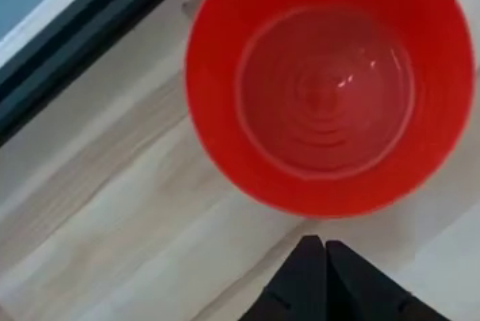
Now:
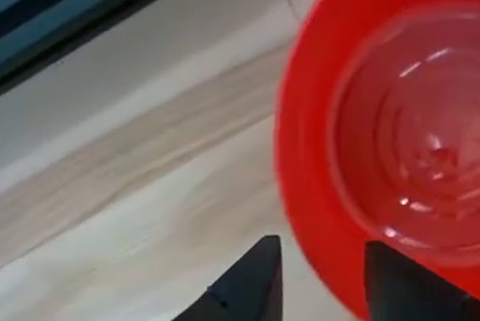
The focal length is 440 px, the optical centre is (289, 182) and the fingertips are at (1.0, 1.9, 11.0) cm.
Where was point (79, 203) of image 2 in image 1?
[85, 189]
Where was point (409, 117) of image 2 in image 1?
[294, 82]
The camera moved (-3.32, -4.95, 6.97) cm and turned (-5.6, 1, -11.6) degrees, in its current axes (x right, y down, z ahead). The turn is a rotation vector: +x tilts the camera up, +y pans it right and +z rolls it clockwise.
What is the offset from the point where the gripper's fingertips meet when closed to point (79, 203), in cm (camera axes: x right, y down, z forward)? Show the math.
In image 1: (85, 189)
Lens distortion: small
With the camera's turn undone = (85, 189) rotated by (5.6, -1, 11.6) degrees = (81, 103)
Disparity in y = 103 - 203 = -100 px
Pixels from centre = 103 - 182 = -79 px
Depth = (focal length × move down - pixels from centre × move ahead) / disparity = (440 × (-4.95) - (-79) × 6.97) / (-100) = (-2178 - (-550.63)) / (-100) = -1627.37 / (-100) = 16.3 cm
Right of the camera = (x - centre x) × depth / focal length = (79 - 289) × 16.3 / 440 = -7.8 cm
Down from the camera = (y - centre y) × depth / focal length = (203 - 182) × 16.3 / 440 = 0.8 cm
From the fingertips = (right, down, depth) - fingertips = (-7.8, 0.8, 16.3) - (1.0, 1.9, 11.0) = (-8.8, -1.1, 5.3) cm
Is that point where the fingertips would close? no
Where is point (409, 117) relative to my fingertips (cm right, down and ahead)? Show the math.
In image 1: (294, 82)
Lens distortion: small
With the camera's turn undone = (294, 82) rotated by (5.6, -1, 11.6) degrees = (311, 38)
Disparity in x = 311 - 409 = -98 px
Pixels from centre = 311 - 289 = 22 px
Depth = (focal length × move right - pixels from centre × move ahead) / disparity = (440 × (-3.32) - 22 × 6.97) / (-98) = (-1460.8 - 153.34) / (-98) = -1614.14 / (-98) = 16.5 cm
Right of the camera = (x - centre x) × depth / focal length = (409 - 289) × 16.5 / 440 = 4.5 cm
Down from the camera = (y - centre y) × depth / focal length = (117 - 182) × 16.5 / 440 = -2.4 cm
From the fingertips = (right, down, depth) - fingertips = (4.5, -2.4, 16.5) - (1.0, 1.9, 11.0) = (3.5, -4.3, 5.5) cm
Is that point where the fingertips would close? no
